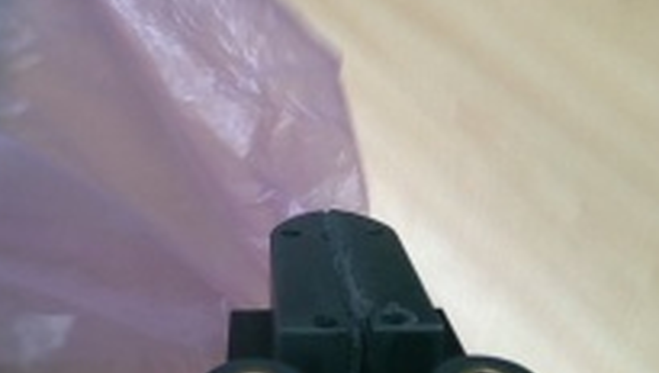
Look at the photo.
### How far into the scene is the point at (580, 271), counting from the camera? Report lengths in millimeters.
292 millimeters

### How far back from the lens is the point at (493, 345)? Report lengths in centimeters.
27.0 centimeters

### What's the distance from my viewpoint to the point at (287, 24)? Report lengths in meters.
0.380 meters

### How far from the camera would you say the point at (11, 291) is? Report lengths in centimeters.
26.3 centimeters

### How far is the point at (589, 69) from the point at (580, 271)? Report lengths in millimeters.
125 millimeters

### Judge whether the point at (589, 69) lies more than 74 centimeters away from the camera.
no

